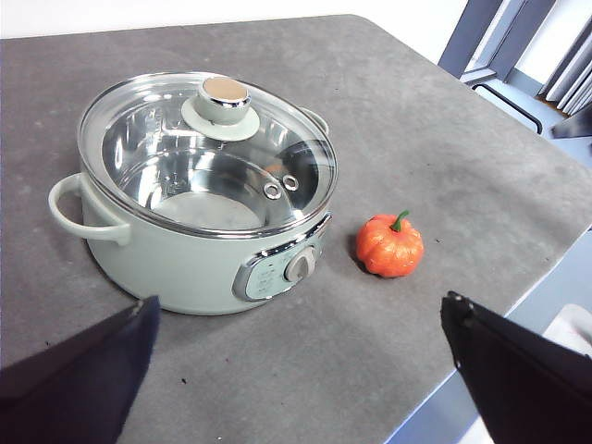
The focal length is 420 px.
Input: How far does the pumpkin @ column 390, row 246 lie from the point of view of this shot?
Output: 50.0 centimetres
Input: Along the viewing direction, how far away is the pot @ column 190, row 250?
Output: 33.7 centimetres
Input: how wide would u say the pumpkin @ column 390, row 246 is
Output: 8.3 centimetres
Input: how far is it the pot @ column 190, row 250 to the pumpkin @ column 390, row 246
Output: 25.4 centimetres
